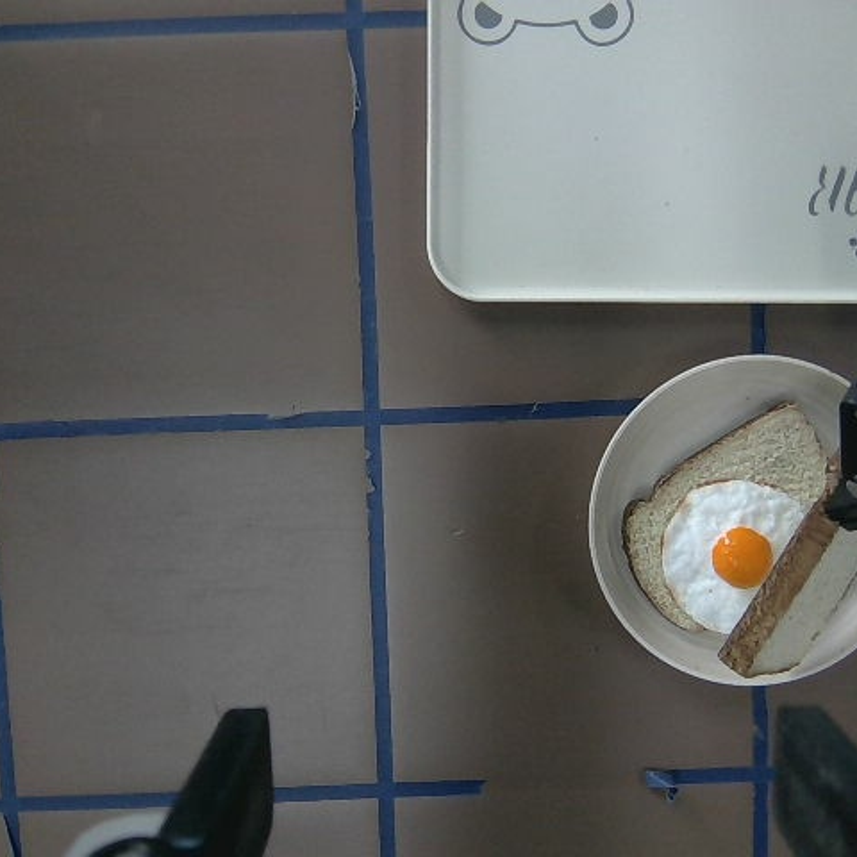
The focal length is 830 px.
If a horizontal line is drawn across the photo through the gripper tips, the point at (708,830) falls below it.
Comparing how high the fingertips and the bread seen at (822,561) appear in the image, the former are lower.
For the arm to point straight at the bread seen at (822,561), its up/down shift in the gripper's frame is 3.2 cm down.
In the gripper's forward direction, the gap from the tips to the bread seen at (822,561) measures 23.6 cm.
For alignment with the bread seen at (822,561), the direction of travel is right.
